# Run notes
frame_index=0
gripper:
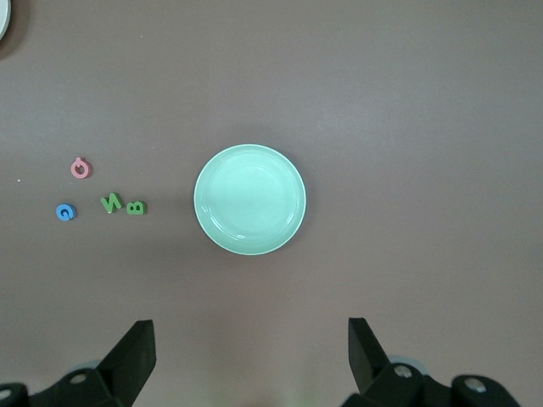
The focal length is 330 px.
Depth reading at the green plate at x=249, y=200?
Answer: Around 602 millimetres.
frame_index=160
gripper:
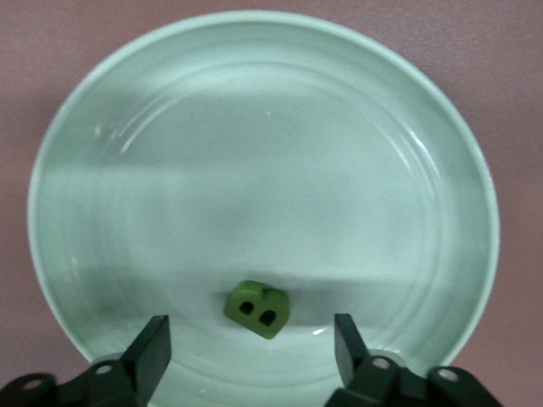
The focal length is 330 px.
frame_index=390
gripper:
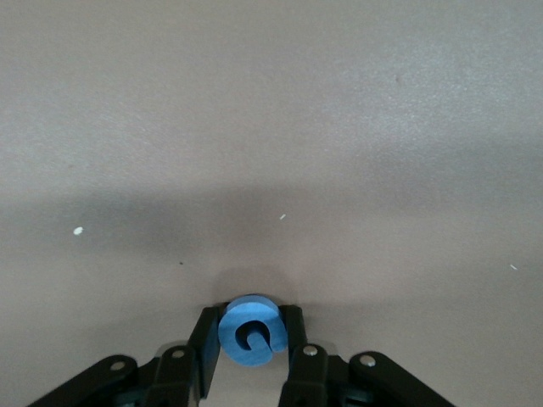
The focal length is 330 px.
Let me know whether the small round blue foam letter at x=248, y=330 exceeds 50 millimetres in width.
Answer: No.
